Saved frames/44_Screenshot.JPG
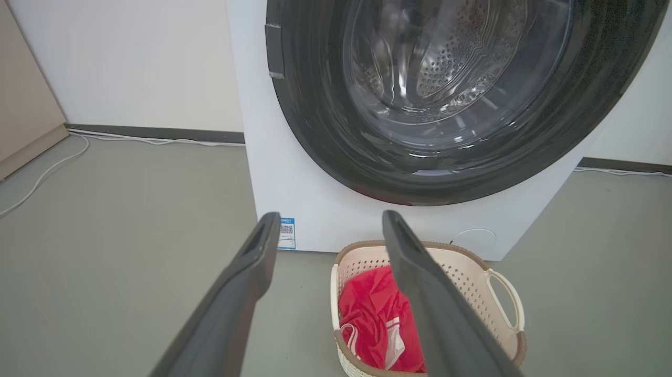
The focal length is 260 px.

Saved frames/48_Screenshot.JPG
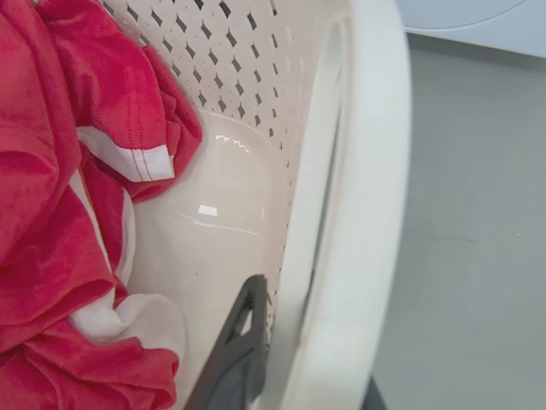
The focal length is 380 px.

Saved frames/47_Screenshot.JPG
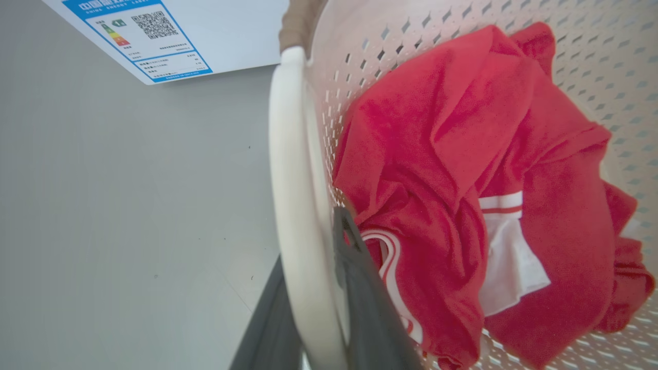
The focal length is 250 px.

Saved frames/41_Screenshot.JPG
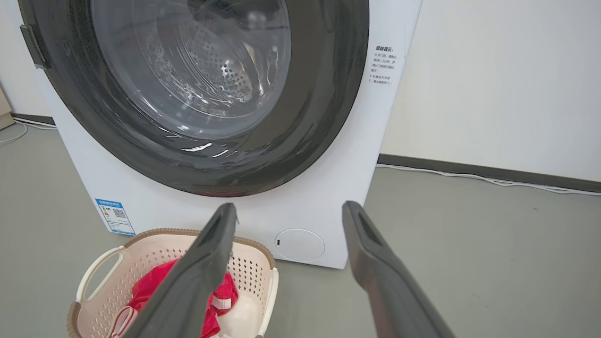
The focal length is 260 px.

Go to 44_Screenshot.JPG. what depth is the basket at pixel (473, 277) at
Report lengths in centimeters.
51.2 centimetres
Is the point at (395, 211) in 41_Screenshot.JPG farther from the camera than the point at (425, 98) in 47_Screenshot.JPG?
yes
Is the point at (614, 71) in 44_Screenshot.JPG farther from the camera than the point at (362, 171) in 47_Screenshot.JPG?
yes
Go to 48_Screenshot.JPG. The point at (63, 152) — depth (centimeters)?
16.7 centimetres
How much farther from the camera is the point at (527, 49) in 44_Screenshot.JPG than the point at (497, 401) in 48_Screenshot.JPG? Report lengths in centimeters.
20.2 centimetres
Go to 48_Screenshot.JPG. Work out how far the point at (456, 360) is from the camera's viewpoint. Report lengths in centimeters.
19.0 centimetres
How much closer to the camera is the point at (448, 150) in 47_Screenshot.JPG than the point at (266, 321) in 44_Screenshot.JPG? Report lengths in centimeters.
38.0 centimetres
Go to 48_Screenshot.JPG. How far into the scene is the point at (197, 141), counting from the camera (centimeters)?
21.4 centimetres
